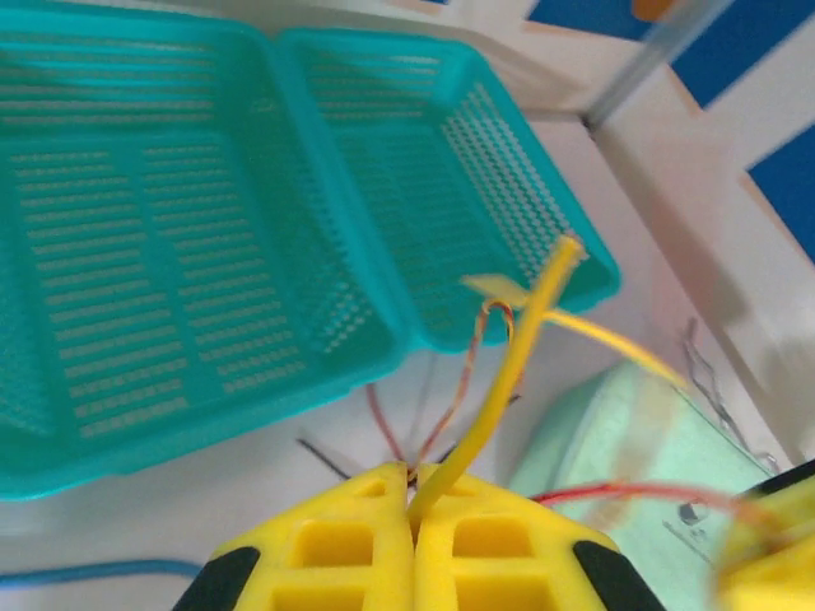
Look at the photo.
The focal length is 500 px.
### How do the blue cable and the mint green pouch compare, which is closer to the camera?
The blue cable is nearer the lens.

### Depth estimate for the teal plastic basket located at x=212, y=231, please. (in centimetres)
I'd say 45.5 centimeters.

